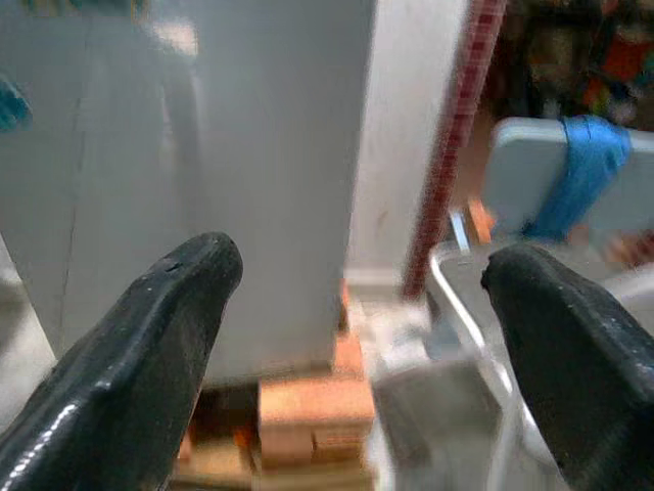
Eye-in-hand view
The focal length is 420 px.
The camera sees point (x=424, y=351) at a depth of 43.6 in.
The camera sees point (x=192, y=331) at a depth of 3.0 in.
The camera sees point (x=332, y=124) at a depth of 21.1 in.
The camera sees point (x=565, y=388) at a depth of 2.9 in.
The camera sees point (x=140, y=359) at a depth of 2.4 in.
